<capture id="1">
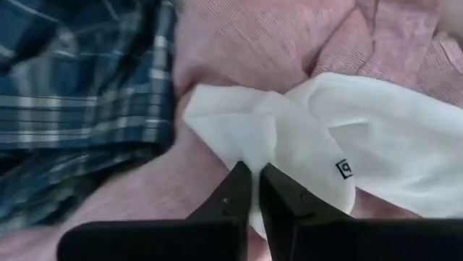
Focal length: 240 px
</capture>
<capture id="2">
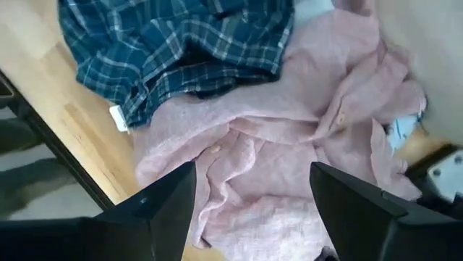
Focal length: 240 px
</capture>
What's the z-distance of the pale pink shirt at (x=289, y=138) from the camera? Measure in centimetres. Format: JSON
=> {"result_cm": 24.5}
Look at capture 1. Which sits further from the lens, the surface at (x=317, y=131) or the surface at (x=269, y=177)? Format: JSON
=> {"result": "surface at (x=317, y=131)"}
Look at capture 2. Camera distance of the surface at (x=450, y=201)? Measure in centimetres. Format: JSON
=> {"result_cm": 24.6}
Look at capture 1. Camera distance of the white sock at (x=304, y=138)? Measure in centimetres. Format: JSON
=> {"result_cm": 11.7}
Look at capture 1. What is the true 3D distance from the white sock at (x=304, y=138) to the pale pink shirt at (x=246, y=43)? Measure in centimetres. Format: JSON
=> {"result_cm": 5.5}
